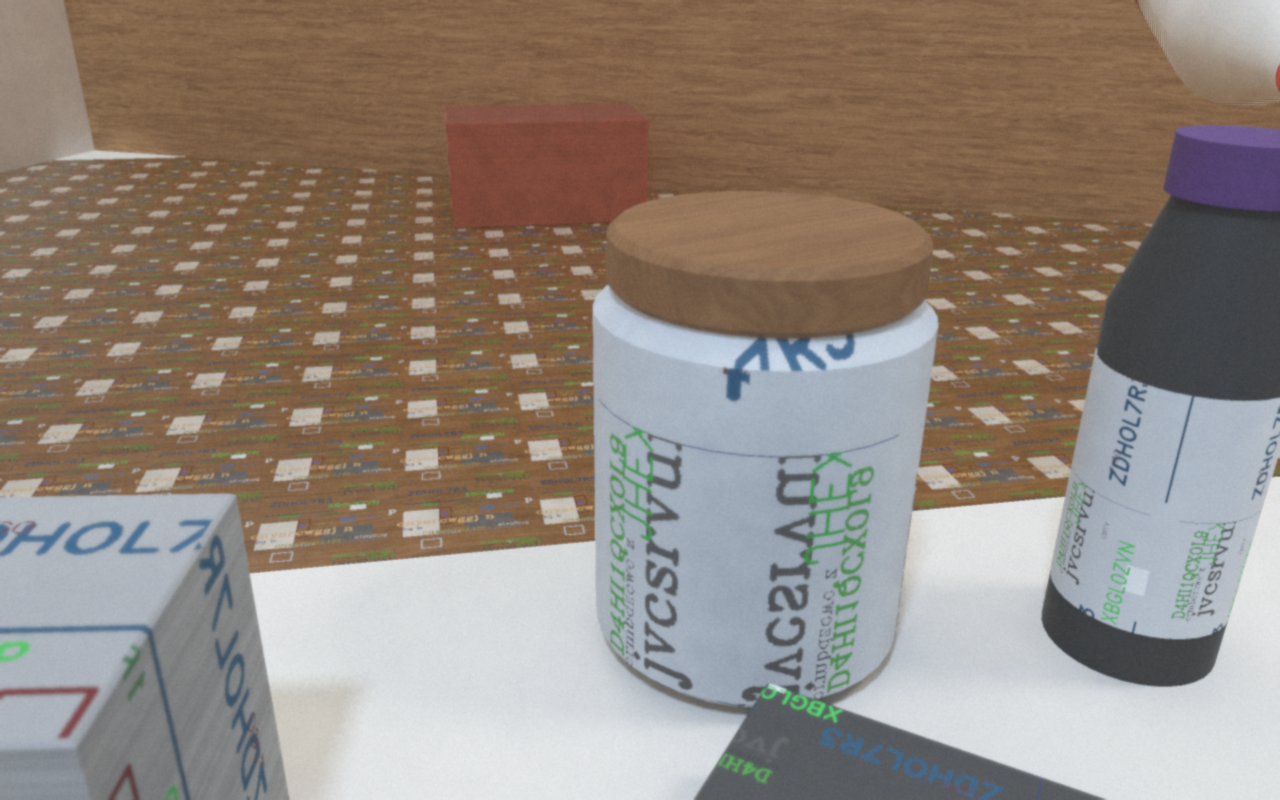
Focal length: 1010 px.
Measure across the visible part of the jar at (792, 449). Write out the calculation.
Physical size ~ 7.6 cm
Edges: (594, 449), (920, 449)
Apparent size = 920 - 594 = 326 px
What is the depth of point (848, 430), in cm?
21.3
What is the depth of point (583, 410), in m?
1.94
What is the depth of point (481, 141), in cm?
308.6
